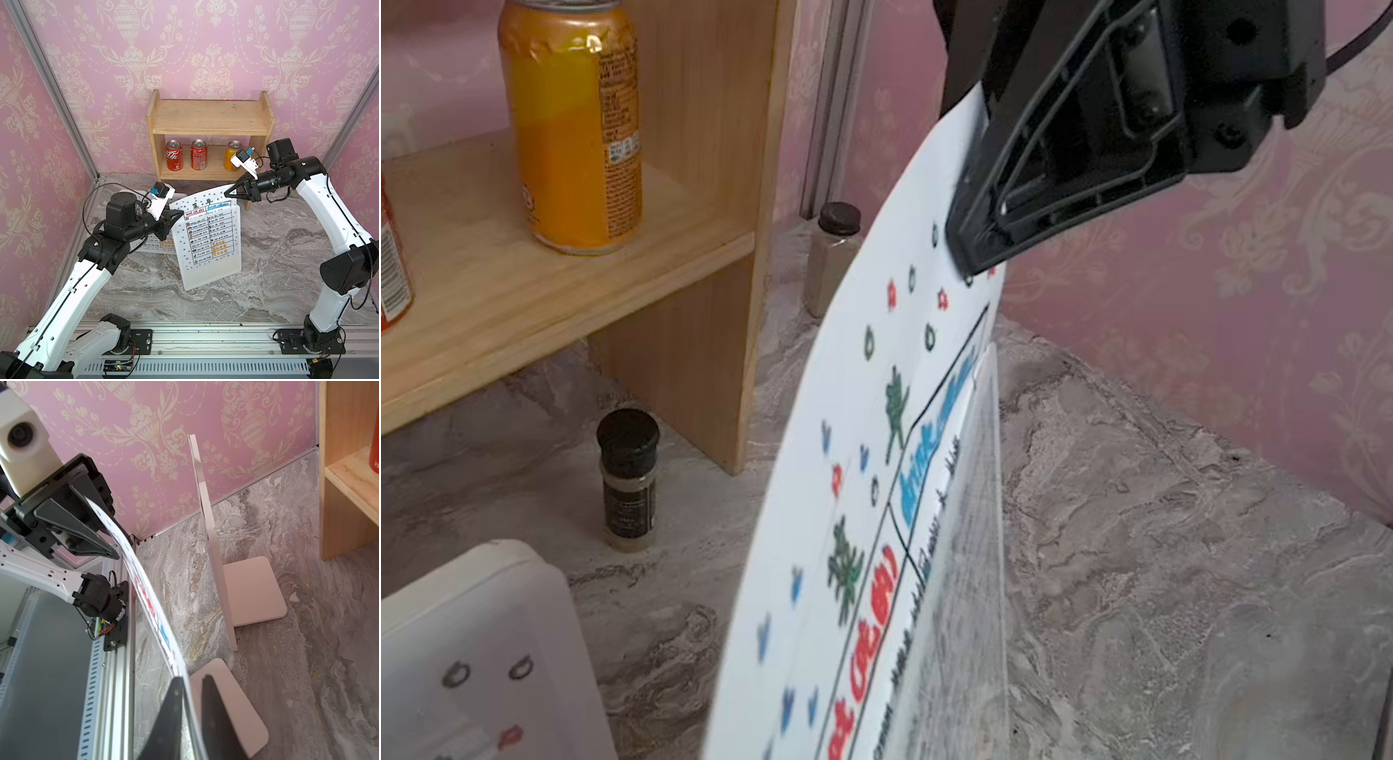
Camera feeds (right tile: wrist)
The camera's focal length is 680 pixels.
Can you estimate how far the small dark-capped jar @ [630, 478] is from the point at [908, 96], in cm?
approx 59.2 cm
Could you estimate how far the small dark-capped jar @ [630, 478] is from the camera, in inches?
The depth is 17.0 in.
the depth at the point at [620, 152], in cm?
It's about 34.2 cm away.
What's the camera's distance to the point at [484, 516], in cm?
The camera is 47.0 cm from the point at [484, 516].
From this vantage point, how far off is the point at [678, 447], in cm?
It's roughly 56.9 cm from the lens.
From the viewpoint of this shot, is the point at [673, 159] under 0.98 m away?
Yes
